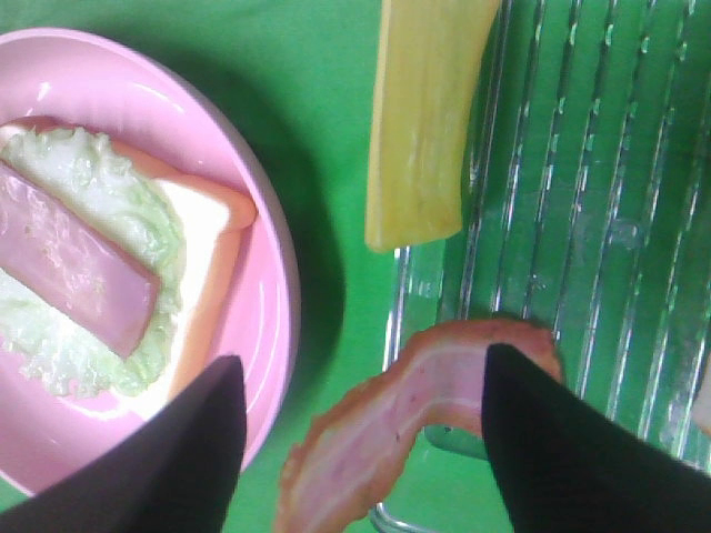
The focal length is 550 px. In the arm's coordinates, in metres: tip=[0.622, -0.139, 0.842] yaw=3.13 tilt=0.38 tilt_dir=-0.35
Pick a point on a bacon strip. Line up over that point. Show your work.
Bacon strip: at (56, 254)
Where the gripper would land: (441, 272)
Gap right in the picture ~ -0.155 m
Gap up in the picture ~ -0.001 m
Picture right, in the arm's axes = (cos(yaw), sin(yaw)) = (cos(3.13), sin(3.13)) = (-1.000, 0.012)
Picture up, in the arm's axes = (-sin(yaw), cos(yaw)) = (-0.012, -1.000)
Move = gap right * picture right + gap up * picture up = -0.155 * (-1.000, 0.012) + (-0.001) * (-0.012, -1.000) = (0.155, -0.001) m
Target = tip + move = (0.622, -0.139) + (0.155, -0.001) = (0.777, -0.140) m
Distance to move = sqrt(0.155**2 + (-0.001)**2) = 0.155 m
Lined up before moving (within 0.02 m)? 0.155 >= 0.02, so no
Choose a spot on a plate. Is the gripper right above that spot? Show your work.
Plate: at (82, 78)
Where the gripper would land: (441, 272)
Gap right in the picture ~ -0.158 m
Gap up in the picture ~ 0.070 m
Picture right, in the arm's axes = (cos(yaw), sin(yaw)) = (cos(3.13), sin(3.13)) = (-1.000, 0.012)
Picture up, in the arm's axes = (-sin(yaw), cos(yaw)) = (-0.012, -1.000)
Move = gap right * picture right + gap up * picture up = -0.158 * (-1.000, 0.012) + 0.070 * (-0.012, -1.000) = (0.157, -0.072) m
Target = tip + move = (0.622, -0.139) + (0.157, -0.072) = (0.779, -0.211) m
Distance to move = sqrt(0.157**2 + (-0.072)**2) = 0.173 m
Lined up (within 0.02 m)? 0.173 >= 0.02, so no
